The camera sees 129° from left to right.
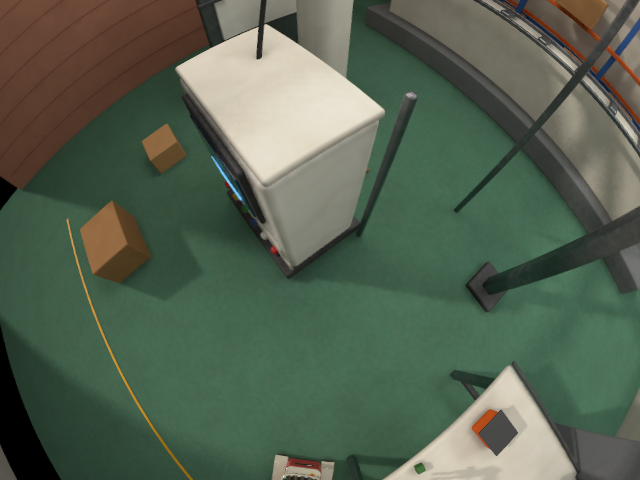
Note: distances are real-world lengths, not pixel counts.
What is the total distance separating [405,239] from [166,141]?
2.567 metres

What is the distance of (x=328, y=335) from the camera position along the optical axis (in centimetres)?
223.8

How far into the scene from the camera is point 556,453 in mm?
1113

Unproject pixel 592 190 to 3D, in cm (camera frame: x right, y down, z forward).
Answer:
(333.4, -60.6, 230.9)

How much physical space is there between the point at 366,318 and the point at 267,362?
89.8cm

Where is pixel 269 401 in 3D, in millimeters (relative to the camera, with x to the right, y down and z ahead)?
(-415, 1326, 2057)

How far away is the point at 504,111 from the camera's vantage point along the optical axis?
2761 millimetres

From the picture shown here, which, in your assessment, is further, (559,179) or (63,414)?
(559,179)

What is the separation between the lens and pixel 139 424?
191.3 centimetres

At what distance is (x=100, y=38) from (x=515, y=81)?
5231 mm

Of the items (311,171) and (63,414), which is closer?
(311,171)

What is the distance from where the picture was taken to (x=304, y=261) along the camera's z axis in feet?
7.579

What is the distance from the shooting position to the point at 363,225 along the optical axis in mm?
2203

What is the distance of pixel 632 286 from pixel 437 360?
10.086 ft

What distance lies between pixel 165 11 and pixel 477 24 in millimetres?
4012

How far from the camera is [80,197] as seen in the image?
2657mm

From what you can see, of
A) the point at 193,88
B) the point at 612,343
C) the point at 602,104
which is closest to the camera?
the point at 193,88

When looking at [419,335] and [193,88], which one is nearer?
[193,88]

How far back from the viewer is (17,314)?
2.150 meters

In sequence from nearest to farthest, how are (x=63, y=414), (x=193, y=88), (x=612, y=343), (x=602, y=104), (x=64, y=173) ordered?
(x=193, y=88) < (x=602, y=104) < (x=63, y=414) < (x=612, y=343) < (x=64, y=173)

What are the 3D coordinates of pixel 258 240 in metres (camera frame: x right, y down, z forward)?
(-0.546, 0.004, 2.491)

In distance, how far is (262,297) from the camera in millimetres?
2333

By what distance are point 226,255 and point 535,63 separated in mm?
3872
